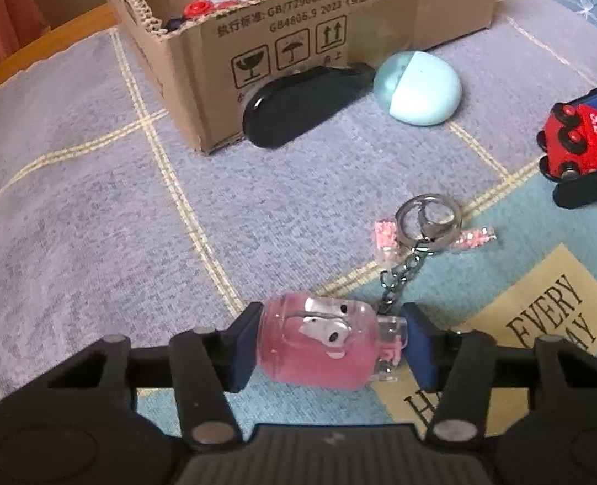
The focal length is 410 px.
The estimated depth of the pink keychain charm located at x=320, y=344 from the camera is 13.5 centimeters.
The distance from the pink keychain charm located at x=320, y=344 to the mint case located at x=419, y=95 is 14.8 centimeters.
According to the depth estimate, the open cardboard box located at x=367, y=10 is 19.6 centimeters from the camera.
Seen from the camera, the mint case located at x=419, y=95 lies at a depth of 20.8 centimeters.
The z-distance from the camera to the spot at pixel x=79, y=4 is 70.9 centimeters.
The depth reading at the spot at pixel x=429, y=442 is 5.8 centimeters.
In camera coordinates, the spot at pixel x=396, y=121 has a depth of 22.4 centimeters.
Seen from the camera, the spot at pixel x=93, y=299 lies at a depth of 17.4 centimeters.
